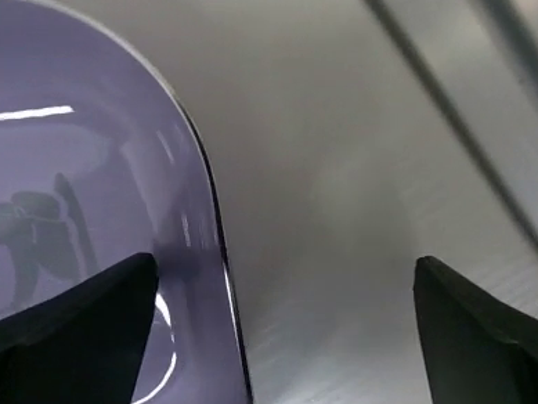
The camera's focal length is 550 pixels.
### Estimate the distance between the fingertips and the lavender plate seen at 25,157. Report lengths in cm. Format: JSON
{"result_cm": 7.6}

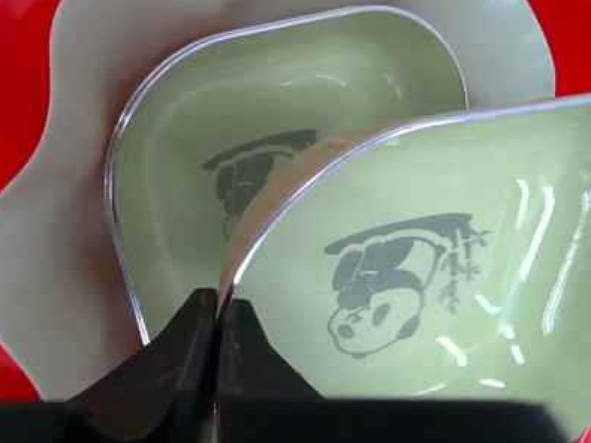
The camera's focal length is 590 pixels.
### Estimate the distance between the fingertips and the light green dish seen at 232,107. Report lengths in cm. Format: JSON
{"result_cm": 8.4}

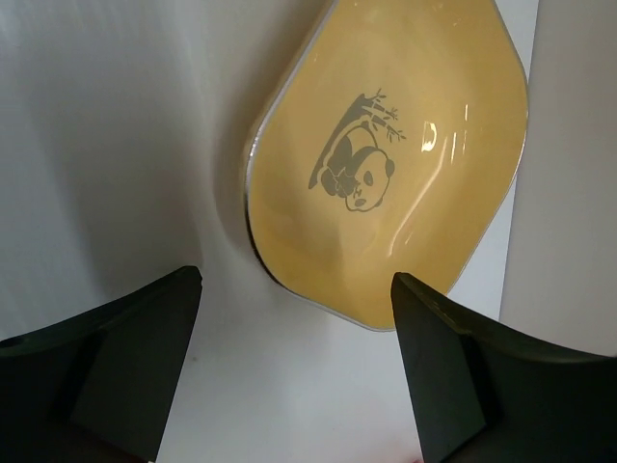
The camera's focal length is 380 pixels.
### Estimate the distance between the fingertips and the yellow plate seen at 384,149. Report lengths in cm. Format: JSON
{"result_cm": 8.2}

